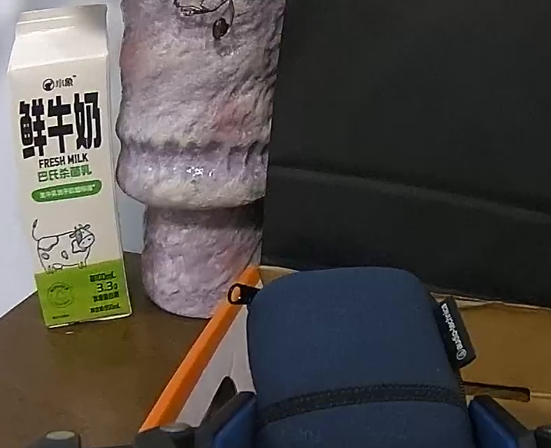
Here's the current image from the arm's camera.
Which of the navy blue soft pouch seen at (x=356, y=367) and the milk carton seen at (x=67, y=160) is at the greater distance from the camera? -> the milk carton
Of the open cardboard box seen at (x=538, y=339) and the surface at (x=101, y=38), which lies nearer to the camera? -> the open cardboard box seen at (x=538, y=339)
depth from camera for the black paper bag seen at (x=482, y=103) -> approx. 28.0 cm
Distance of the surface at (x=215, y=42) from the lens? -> approx. 31.4 cm
